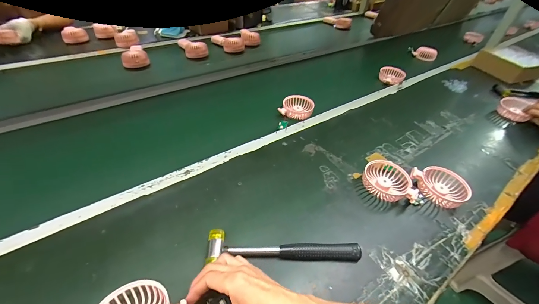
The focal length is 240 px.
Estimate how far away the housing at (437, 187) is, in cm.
51.0
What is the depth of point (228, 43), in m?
1.066
